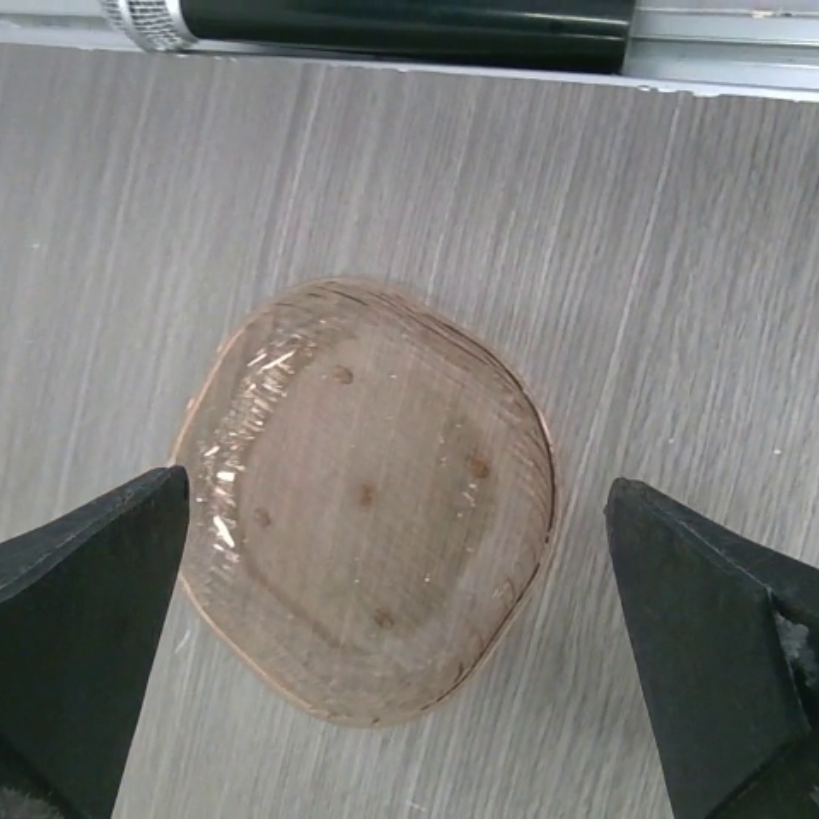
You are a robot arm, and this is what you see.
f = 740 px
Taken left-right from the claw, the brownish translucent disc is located 1.3 cm to the left.
